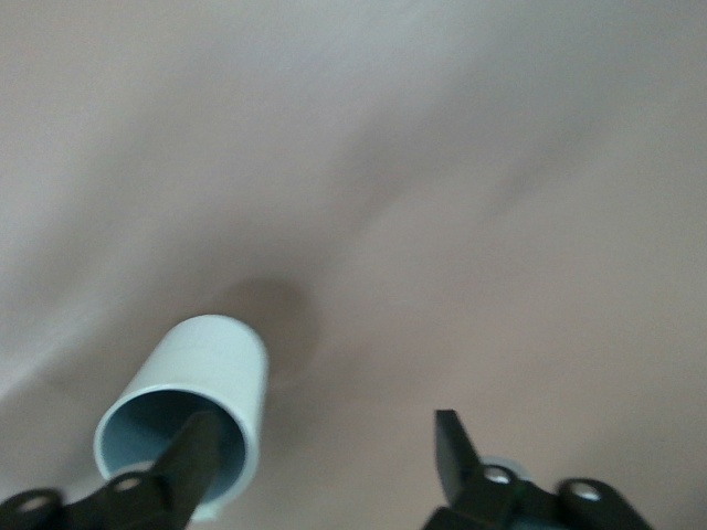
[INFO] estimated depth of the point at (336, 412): 324 millimeters
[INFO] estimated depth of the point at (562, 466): 370 millimeters
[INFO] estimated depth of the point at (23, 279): 274 millimeters
